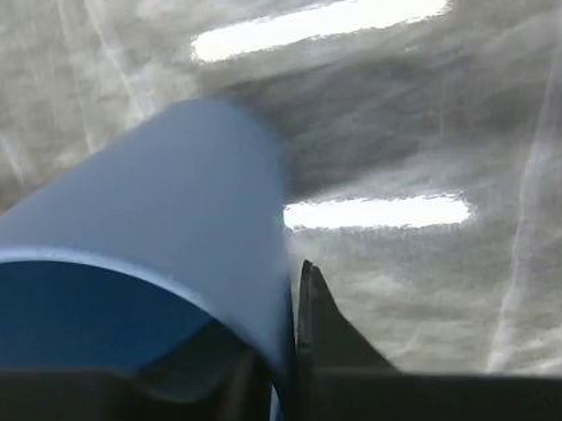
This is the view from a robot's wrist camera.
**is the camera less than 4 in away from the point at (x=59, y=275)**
no

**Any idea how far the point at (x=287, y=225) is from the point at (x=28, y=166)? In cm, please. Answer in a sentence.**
The straight-line distance between the point at (x=287, y=225) and the point at (x=28, y=166) is 15.3 cm.

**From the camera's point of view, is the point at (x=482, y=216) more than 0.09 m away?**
yes

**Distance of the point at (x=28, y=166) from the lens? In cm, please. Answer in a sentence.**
The range from the camera to the point at (x=28, y=166) is 28.7 cm.

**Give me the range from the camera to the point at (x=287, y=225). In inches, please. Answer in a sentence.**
From where the picture was taken, the point at (x=287, y=225) is about 9.0 in away.

